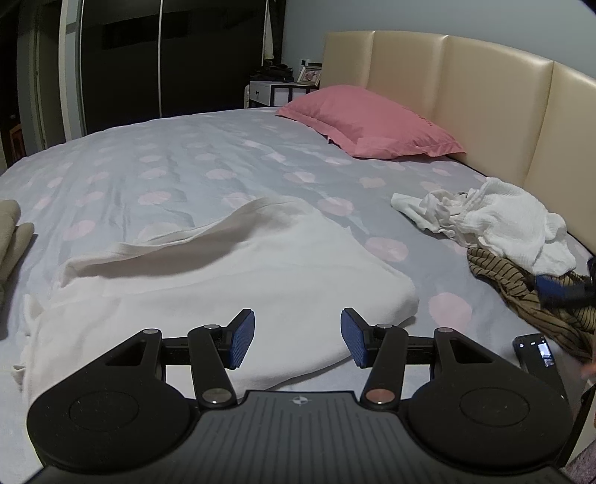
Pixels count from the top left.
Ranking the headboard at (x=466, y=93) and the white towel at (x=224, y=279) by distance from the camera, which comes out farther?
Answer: the headboard
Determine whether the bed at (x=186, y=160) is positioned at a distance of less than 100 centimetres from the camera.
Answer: yes
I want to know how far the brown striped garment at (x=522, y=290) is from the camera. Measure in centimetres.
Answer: around 31.6 centimetres
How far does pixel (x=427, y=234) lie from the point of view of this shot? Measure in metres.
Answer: around 0.470 metres
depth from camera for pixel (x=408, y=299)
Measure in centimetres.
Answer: around 29.4 centimetres
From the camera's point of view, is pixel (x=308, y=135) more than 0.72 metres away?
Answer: yes
